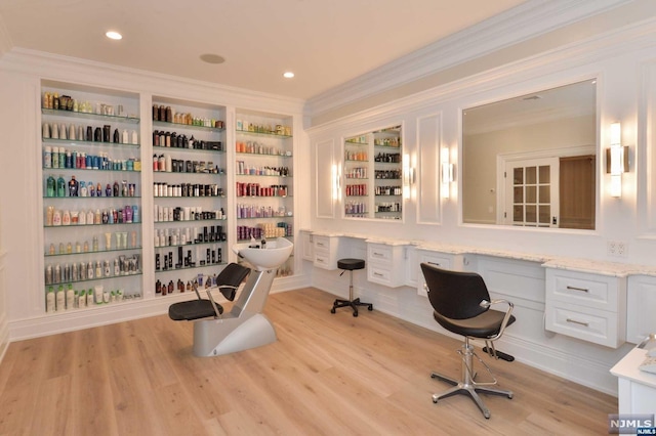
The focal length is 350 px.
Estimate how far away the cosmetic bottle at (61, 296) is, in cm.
389.3
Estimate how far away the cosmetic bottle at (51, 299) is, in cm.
384.0
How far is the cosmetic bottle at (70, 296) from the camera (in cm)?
395.5
